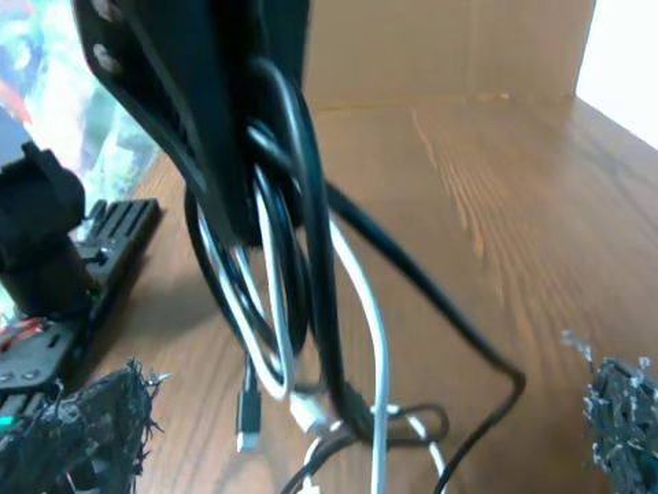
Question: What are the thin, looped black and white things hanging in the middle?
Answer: a bundle of cables

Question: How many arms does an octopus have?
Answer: An octopus has eight arms.

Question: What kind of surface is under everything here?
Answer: It's a brown wood-grain tabletop.

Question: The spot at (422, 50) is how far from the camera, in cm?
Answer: 83 cm

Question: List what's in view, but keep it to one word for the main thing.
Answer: Cables

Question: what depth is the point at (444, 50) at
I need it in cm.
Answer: 83 cm

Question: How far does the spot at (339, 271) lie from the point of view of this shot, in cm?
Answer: 47 cm

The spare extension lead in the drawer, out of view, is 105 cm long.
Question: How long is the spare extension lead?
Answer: 105 cm

